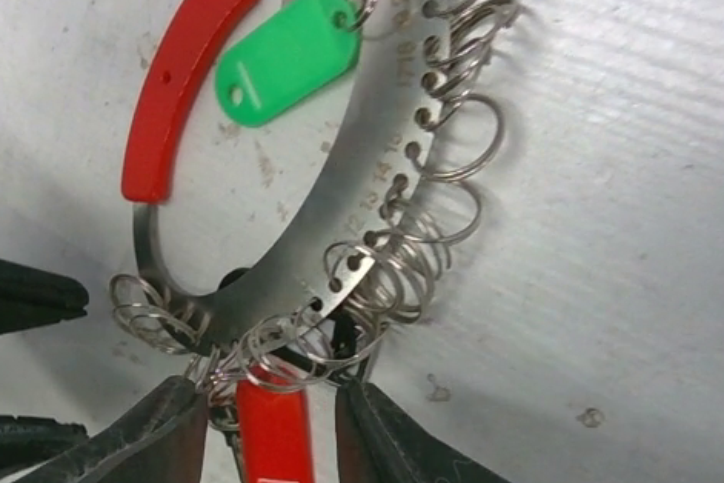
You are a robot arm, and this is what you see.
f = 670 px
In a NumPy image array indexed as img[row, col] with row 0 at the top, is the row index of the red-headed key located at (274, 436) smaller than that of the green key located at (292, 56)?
No

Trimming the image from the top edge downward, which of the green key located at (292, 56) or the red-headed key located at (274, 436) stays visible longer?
The red-headed key

